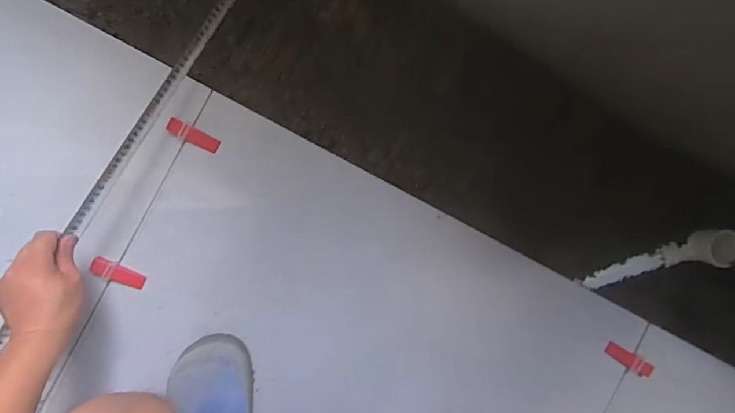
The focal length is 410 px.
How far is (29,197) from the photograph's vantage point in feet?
1.917

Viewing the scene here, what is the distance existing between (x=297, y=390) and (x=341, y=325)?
0.113 metres

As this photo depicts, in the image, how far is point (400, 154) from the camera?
2.034 feet

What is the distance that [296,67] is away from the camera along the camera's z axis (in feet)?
1.969

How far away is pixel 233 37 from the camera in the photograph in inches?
23.17

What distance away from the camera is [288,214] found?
615mm

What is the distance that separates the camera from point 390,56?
60.7cm

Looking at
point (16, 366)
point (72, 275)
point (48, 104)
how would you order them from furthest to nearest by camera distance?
point (48, 104) > point (72, 275) > point (16, 366)

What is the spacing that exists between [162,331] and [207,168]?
0.242 m

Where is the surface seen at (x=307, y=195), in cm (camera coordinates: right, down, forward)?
(-9.1, -1.6, 61.4)

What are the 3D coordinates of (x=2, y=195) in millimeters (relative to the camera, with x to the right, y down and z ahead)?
(-515, -15, 578)

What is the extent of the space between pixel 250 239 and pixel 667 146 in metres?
0.668

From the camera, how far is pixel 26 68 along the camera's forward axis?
577 mm

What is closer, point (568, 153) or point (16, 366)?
point (16, 366)

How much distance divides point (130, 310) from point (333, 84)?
17.11 inches

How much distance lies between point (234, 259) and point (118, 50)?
13.43 inches

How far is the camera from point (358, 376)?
2.027 ft

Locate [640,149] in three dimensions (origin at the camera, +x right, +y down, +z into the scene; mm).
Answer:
(444, -93, 666)

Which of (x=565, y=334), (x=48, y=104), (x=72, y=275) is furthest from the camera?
(x=565, y=334)

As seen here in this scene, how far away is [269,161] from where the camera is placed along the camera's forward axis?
602 mm

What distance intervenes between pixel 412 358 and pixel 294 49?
0.495 metres

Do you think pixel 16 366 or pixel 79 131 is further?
pixel 79 131

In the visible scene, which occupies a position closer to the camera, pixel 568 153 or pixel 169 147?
pixel 169 147
